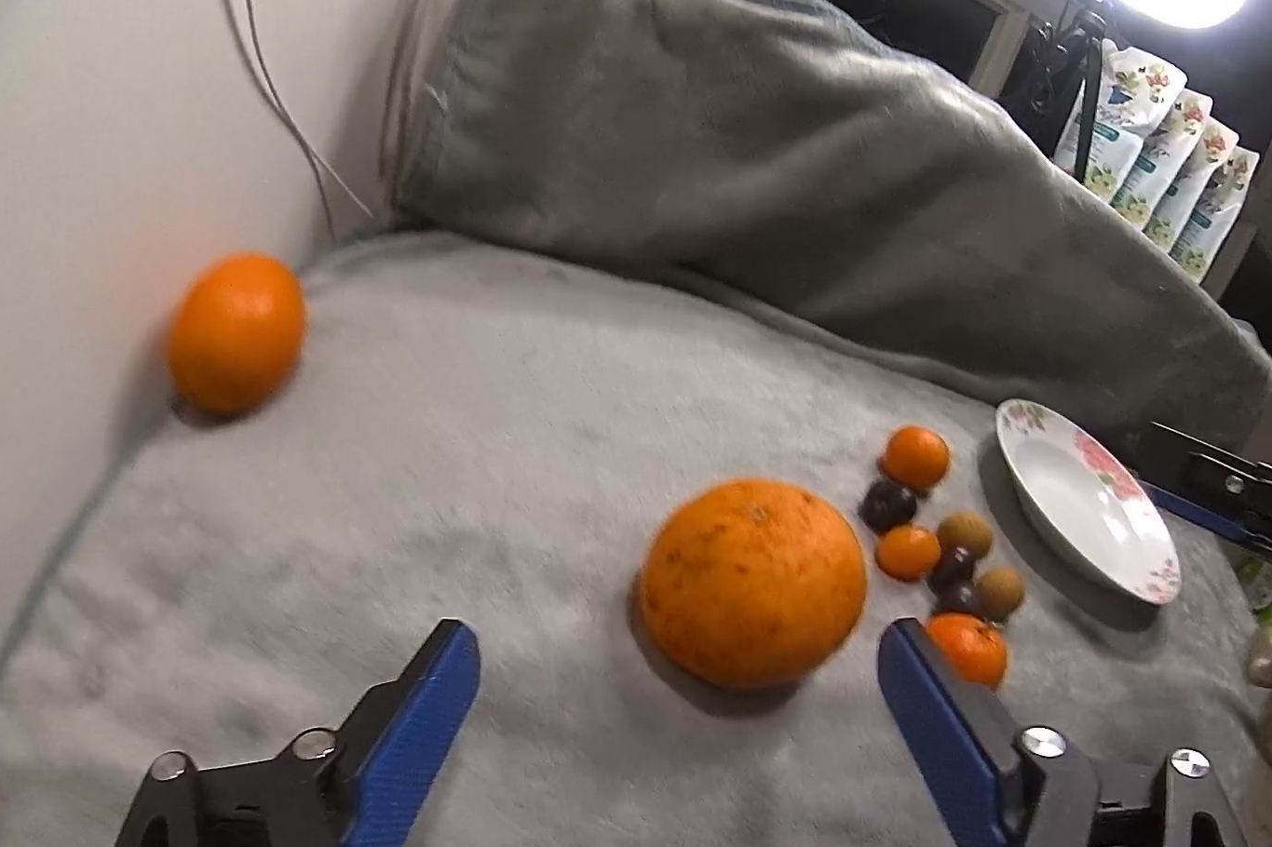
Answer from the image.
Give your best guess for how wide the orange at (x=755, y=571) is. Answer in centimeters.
6.6 centimeters.
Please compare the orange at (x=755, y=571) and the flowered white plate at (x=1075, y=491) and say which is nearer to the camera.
The orange.
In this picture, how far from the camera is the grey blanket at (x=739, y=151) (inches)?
12.1 inches.
